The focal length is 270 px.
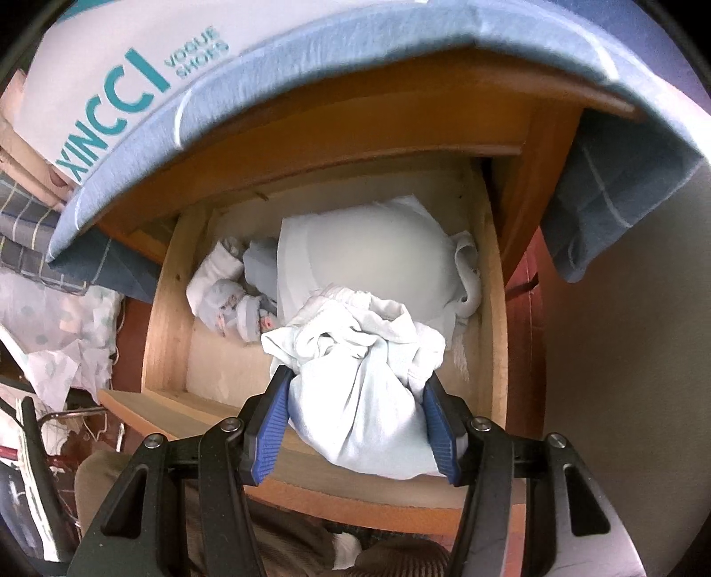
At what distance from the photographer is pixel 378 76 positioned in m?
0.081

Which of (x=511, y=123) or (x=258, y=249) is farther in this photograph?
(x=258, y=249)

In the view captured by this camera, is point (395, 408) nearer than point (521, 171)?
Yes

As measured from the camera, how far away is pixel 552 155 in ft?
0.344

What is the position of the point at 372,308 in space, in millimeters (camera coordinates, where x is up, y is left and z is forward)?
(-3, -7, 111)

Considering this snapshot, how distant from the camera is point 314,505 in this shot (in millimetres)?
101

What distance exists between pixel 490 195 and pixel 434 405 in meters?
0.189

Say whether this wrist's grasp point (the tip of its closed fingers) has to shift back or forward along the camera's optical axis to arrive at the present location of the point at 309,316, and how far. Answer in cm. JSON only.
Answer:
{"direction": "back", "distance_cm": 2.2}

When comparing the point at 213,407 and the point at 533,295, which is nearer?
the point at 213,407

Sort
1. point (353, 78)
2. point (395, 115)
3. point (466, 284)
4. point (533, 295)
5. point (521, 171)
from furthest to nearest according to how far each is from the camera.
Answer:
point (533, 295) → point (466, 284) → point (521, 171) → point (395, 115) → point (353, 78)

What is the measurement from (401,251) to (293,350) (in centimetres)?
12.6

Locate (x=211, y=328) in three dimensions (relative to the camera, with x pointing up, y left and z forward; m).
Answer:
(-0.029, 0.151, 0.258)

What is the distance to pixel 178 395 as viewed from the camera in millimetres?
253

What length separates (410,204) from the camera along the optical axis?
8.54 inches

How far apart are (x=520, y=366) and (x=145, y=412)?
1.745 feet

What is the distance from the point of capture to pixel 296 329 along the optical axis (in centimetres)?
10.4

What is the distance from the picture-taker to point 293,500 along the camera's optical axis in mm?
104

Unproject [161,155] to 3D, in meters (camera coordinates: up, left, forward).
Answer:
(0.051, 0.068, 0.068)

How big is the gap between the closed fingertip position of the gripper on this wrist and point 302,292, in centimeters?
9.9

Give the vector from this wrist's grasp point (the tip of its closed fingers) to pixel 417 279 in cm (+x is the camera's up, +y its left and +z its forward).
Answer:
(5.2, -4.5, 7.4)

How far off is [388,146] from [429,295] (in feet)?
0.390

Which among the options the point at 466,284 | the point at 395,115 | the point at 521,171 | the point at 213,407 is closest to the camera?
the point at 395,115

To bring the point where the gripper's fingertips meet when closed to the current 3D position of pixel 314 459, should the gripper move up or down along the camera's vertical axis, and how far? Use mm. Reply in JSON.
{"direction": "down", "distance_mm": 65}

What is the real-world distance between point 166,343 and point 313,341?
27.8 centimetres

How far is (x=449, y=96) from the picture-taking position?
0.089 m

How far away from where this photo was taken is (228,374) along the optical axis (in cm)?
27.9

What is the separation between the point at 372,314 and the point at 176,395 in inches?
10.70
